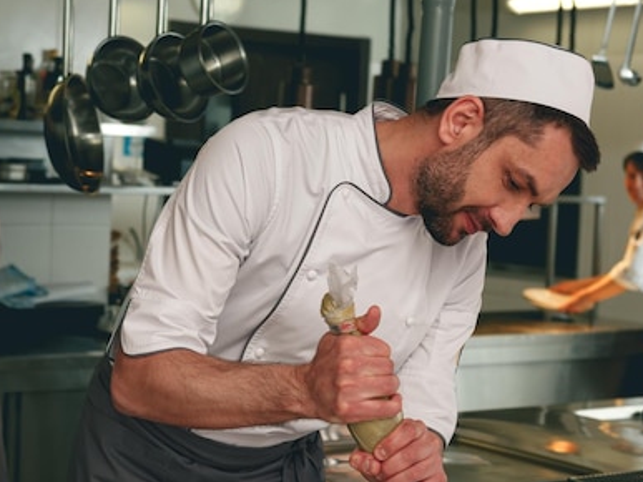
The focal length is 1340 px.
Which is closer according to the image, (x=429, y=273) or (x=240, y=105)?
(x=429, y=273)

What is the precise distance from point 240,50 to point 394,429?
190cm

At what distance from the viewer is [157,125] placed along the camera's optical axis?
6904 mm

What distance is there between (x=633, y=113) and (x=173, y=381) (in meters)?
5.56

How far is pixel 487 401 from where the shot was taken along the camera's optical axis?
214 inches

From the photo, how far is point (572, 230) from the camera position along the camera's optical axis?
24.3 ft

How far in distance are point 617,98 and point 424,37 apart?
506 centimetres

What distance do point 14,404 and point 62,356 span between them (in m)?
0.23

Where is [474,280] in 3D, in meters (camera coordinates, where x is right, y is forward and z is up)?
(0.26, 2.31, -0.07)

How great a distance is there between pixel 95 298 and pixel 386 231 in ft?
10.4

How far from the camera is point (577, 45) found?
740 cm

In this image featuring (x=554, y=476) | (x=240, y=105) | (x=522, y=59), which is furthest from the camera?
(x=240, y=105)

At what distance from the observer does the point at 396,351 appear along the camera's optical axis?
7.20ft

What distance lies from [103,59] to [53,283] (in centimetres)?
186

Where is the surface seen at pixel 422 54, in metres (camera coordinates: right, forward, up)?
(0.17, 2.27, 0.31)

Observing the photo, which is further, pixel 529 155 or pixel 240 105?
pixel 240 105

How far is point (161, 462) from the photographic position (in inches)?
84.9

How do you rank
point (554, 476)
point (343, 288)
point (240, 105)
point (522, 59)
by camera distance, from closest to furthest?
point (343, 288) → point (522, 59) → point (554, 476) → point (240, 105)

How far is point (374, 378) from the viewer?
1615mm

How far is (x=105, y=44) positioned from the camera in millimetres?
3542

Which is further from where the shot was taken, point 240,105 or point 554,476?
point 240,105

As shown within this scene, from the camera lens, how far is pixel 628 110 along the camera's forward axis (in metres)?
7.06

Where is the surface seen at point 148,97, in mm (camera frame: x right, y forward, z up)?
(-452, 3509, 377)
